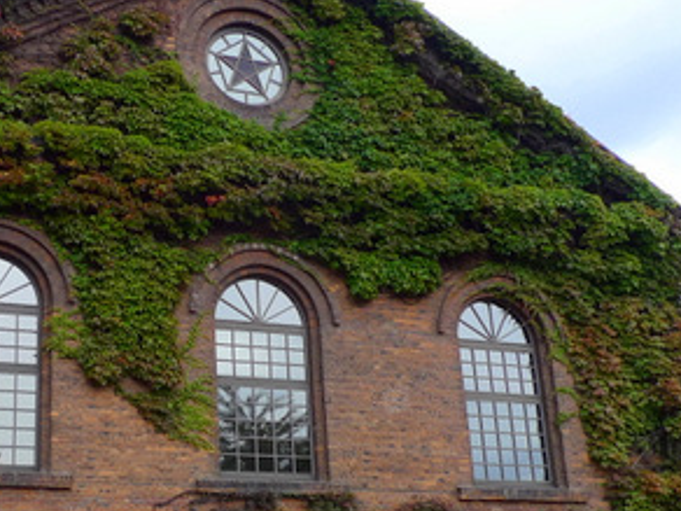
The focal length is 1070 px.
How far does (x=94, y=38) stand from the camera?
15.9 metres

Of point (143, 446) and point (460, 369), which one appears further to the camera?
point (460, 369)

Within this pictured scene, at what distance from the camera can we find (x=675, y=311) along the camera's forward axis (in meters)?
19.0

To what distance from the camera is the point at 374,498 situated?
15.3m

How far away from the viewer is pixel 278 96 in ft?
57.5

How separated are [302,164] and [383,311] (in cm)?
255

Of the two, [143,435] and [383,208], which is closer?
[143,435]

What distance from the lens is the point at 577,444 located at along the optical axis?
1732cm

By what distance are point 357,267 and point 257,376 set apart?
7.63ft

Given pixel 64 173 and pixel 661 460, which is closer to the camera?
pixel 64 173

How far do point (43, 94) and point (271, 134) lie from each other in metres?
3.61

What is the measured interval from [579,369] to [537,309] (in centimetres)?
117

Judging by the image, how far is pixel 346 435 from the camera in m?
15.5

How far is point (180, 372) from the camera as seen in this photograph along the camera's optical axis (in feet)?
47.9

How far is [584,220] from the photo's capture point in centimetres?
1848

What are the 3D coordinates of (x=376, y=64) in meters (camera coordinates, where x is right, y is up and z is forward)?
(0.56, 3.17, 18.22)

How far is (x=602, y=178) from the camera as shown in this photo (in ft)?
63.3

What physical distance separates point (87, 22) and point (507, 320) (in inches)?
321

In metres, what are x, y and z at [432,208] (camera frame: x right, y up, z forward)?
(1.40, 0.72, 17.11)

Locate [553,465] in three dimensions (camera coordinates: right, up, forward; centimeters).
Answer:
(330, -330, 1720)

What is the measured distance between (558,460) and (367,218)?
484 cm
